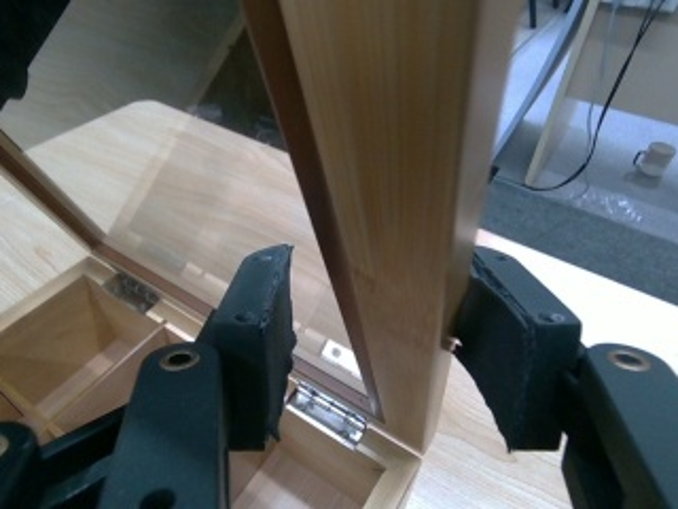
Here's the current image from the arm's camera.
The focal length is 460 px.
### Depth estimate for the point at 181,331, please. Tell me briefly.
Somewhere near 0.24 m.

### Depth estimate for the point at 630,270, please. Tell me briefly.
Somewhere near 1.33 m.

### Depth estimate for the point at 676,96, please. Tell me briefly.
Somewhere near 1.22 m.

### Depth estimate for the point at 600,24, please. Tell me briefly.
Somewhere near 1.22 m.

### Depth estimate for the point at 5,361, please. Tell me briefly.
Somewhere near 0.25 m.

